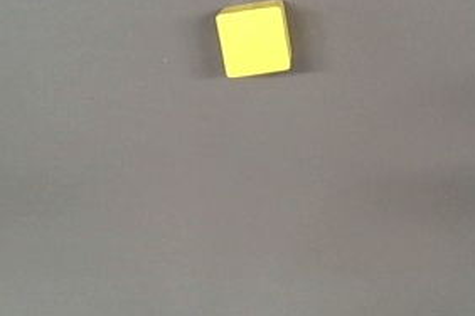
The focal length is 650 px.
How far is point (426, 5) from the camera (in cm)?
52.8
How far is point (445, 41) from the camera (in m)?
0.535
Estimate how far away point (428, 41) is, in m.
0.536
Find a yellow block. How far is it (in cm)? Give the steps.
Pixel: (253, 29)
Endpoints: (248, 3), (260, 74)
Size in pixels = √((260 − 248)² + (74 − 3)²) = 72 px
Physical size ≈ 5.5 cm
Depth = focal length × physical size / size in pixels = 650 × 5.5 / 72 = 49.7 cm
